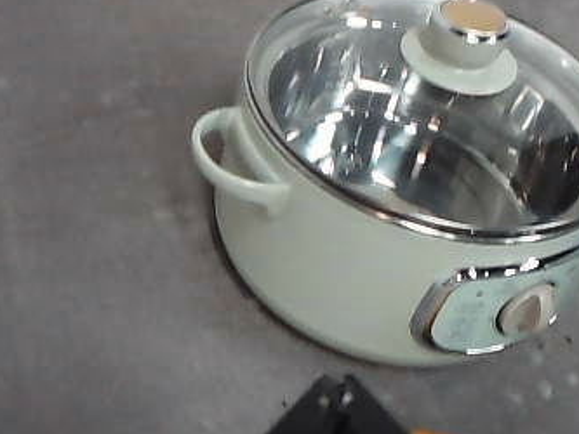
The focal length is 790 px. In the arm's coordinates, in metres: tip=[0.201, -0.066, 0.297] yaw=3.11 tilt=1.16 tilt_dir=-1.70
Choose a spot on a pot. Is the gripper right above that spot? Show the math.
Pot: pixel (359, 268)
Going straight down, the gripper lands: below the image
Gap right in the image ~ 0.053 m
Gap up in the image ~ 0.218 m
Image right, in the arm's axes = (cos(yaw), sin(yaw)) = (cos(3.11), sin(3.11)) = (-1.000, 0.032)
Image up, in the arm's axes = (-sin(yaw), cos(yaw)) = (-0.032, -1.000)
Move = gap right * image right + gap up * image up = 0.053 * (-1.000, 0.032) + 0.218 * (-0.032, -1.000) = (-0.060, -0.216) m
New position = tip + move = (0.201, -0.066) + (-0.060, -0.216) = (0.141, -0.282) m
Length of the move = sqrt((-0.060)**2 + (-0.216)**2) = 0.224 m
Lined up (within 0.02 m)? 0.224 >= 0.02, so no
